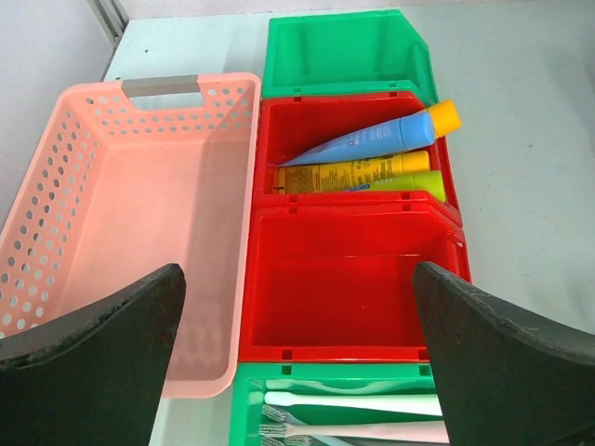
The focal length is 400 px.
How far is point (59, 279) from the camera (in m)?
0.381
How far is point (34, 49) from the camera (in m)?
0.479
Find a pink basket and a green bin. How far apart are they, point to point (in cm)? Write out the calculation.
Pink basket: at (135, 195), depth: about 43.3 cm
Green bin: at (354, 53), depth: about 46.2 cm
Difference across the image: about 29.4 cm
Depth difference = 46.2 - 43.3 = 2.9 cm
Total distance = sqrt(difference across the image^2 + depth difference^2) = sqrt(29.4^2 + 2.9^2) = 29.5 cm
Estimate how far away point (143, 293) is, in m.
0.113
